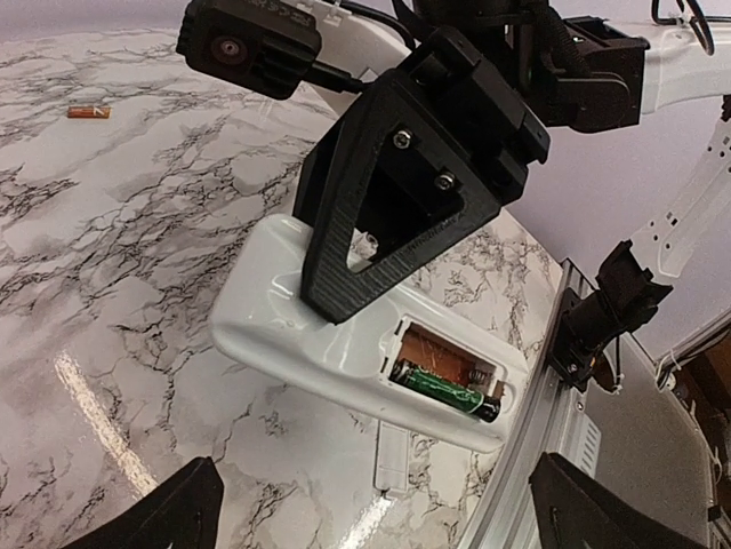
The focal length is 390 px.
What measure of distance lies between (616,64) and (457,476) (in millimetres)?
289

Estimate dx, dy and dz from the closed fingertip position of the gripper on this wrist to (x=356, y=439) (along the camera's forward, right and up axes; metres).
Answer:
(0.142, -0.011, -0.048)

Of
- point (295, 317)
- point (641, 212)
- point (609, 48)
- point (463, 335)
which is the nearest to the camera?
point (295, 317)

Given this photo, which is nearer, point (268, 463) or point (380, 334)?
point (380, 334)

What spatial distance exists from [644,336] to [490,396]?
2.171ft

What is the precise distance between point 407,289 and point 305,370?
45mm

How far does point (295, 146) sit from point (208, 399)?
0.995 ft

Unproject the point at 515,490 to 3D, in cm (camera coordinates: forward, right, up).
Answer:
(26.9, 11.7, -16.9)

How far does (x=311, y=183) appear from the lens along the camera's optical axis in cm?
14.4

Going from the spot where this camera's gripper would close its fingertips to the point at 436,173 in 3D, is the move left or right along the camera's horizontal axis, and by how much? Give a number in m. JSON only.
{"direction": "right", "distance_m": 0.021}

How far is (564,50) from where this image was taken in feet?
0.518

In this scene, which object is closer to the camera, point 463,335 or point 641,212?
point 463,335

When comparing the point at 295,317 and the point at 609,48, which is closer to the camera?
the point at 295,317

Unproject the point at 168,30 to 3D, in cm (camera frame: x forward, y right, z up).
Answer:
(45.4, -31.8, 39.2)

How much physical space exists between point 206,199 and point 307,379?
0.235 metres

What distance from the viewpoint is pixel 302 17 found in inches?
4.81

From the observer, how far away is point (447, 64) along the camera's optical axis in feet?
0.401

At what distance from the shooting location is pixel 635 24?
173 mm

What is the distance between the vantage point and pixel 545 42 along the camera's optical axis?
162mm

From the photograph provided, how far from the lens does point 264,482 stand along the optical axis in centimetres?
18.9

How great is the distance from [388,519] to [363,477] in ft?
0.105

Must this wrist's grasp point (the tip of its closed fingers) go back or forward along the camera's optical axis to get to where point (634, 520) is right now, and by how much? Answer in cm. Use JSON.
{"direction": "back", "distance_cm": 4.0}

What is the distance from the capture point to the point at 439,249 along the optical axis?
128 millimetres

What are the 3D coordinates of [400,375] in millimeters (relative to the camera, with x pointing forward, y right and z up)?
(128, 9, -32)

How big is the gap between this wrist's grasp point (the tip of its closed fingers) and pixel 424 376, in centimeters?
4.6

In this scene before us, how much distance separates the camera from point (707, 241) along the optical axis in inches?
19.04

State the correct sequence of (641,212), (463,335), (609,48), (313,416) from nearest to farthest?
(463,335)
(609,48)
(313,416)
(641,212)
